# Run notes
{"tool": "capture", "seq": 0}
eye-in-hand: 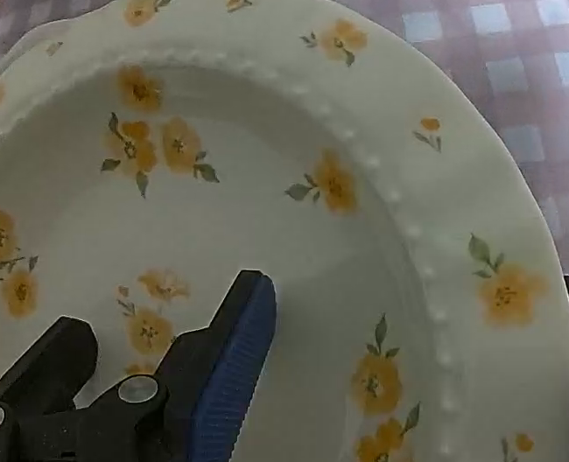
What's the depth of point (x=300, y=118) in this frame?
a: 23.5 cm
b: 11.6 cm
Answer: b
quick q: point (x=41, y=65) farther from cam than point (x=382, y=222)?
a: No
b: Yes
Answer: b
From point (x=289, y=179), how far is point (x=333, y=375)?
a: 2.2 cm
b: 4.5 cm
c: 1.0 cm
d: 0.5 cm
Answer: b
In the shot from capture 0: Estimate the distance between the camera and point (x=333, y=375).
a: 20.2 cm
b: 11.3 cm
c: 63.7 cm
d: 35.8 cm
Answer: b
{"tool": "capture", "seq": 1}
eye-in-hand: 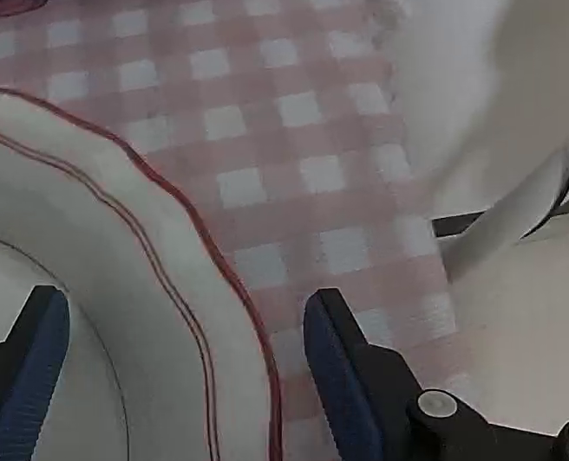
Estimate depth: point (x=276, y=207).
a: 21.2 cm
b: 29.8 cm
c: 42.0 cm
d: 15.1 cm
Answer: d
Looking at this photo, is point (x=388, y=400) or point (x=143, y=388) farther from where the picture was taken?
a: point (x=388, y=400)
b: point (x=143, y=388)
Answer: b
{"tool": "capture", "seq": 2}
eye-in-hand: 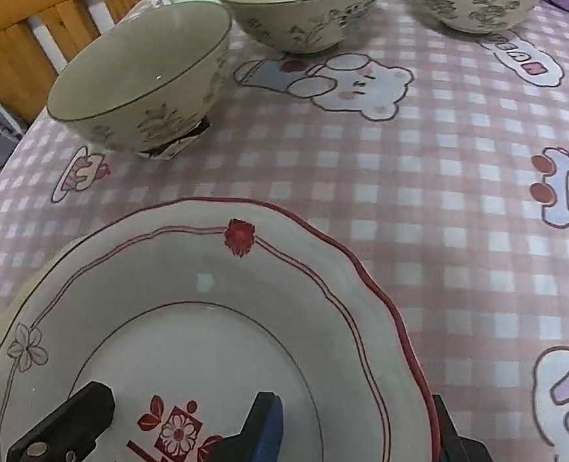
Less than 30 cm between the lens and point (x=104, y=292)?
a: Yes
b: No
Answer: a
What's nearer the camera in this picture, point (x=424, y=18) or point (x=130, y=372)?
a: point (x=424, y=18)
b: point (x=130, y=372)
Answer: b
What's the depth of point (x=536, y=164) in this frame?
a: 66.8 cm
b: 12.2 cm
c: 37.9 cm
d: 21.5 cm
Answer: d
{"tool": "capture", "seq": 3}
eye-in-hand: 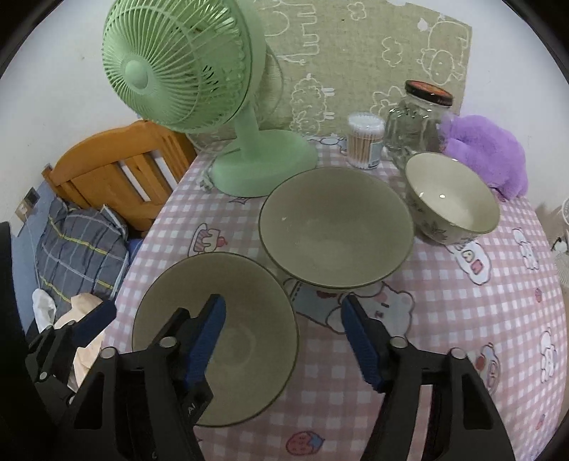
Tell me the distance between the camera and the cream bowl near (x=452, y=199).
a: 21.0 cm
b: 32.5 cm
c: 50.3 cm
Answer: a
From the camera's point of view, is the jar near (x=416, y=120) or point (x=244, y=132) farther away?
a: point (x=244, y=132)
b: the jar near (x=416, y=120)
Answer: a
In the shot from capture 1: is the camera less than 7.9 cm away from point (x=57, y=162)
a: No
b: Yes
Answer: a
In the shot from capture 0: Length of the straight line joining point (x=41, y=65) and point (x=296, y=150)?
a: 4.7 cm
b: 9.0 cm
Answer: b
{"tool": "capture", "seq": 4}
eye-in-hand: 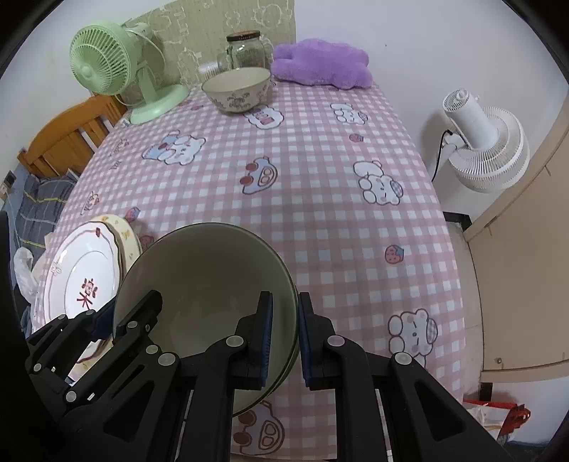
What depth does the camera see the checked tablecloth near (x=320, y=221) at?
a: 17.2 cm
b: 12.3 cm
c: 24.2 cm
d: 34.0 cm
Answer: c
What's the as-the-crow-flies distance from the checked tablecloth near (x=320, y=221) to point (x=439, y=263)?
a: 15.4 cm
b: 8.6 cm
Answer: a
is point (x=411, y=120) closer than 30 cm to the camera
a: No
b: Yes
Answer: a
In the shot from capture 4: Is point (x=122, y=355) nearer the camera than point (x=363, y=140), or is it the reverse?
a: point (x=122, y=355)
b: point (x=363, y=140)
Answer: a
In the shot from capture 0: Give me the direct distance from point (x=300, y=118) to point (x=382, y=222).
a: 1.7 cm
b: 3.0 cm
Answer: b
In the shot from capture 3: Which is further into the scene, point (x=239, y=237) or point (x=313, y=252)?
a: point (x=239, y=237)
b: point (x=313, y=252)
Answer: a
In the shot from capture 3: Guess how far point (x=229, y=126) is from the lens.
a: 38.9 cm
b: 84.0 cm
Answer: a
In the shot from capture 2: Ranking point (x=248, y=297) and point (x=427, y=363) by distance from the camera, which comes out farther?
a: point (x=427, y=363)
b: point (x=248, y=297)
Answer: a
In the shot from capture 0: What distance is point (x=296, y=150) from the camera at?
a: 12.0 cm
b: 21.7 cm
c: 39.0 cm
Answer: a
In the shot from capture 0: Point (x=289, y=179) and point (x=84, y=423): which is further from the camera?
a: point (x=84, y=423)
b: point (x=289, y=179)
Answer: b
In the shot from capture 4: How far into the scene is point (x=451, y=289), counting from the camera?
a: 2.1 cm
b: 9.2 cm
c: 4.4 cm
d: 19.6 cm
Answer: d
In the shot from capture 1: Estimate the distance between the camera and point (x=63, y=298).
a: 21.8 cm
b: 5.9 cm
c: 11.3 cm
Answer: c
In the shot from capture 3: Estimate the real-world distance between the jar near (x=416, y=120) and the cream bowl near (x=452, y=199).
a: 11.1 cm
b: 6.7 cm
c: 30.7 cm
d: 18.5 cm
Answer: a
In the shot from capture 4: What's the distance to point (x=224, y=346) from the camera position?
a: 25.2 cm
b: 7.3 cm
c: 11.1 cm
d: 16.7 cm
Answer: b
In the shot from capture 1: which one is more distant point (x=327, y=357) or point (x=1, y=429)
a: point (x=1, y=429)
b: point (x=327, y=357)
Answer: b
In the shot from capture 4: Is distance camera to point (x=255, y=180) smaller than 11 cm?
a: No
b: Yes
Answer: a
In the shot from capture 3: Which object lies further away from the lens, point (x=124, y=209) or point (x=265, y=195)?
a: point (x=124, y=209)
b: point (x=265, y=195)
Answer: a
